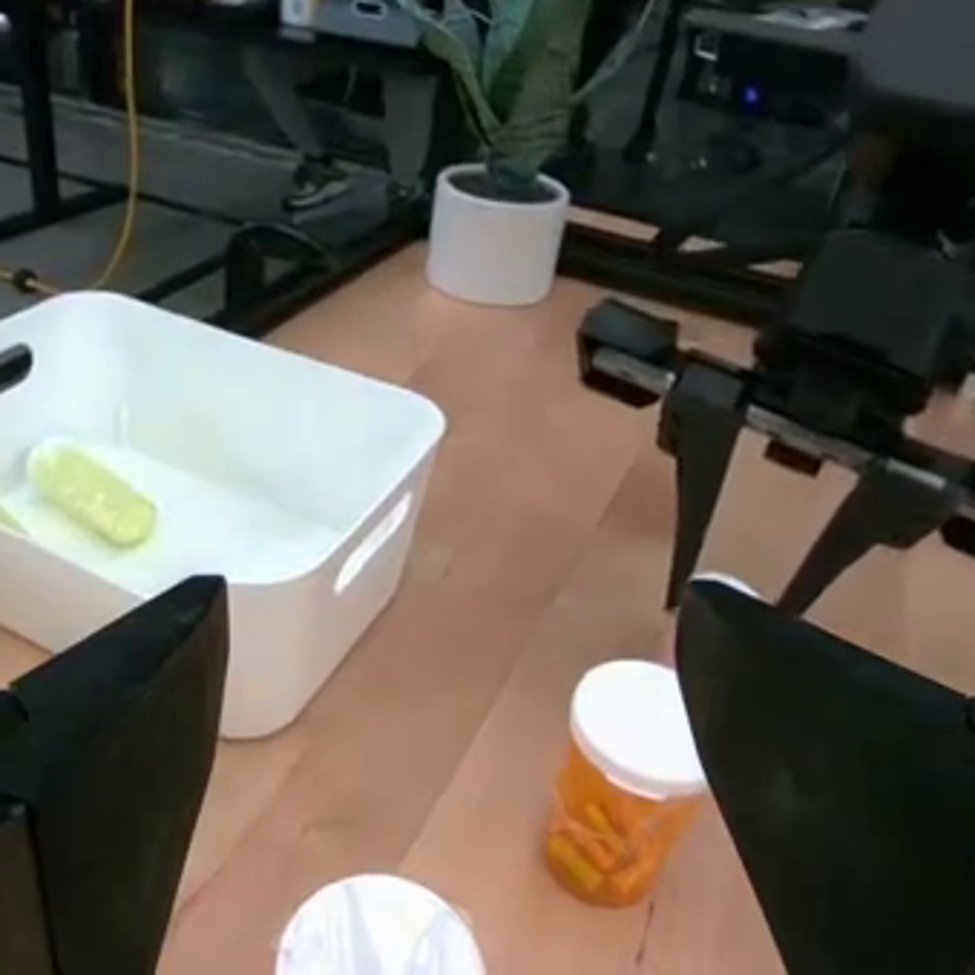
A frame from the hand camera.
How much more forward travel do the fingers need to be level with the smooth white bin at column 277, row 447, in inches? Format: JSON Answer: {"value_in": 11.7}
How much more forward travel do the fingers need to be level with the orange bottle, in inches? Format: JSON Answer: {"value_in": 4.3}
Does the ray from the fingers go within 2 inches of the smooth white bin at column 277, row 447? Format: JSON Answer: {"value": false}
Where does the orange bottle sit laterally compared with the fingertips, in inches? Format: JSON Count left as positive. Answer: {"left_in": -2.3}
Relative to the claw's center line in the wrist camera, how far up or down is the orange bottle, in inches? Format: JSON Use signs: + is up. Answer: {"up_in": -4.4}
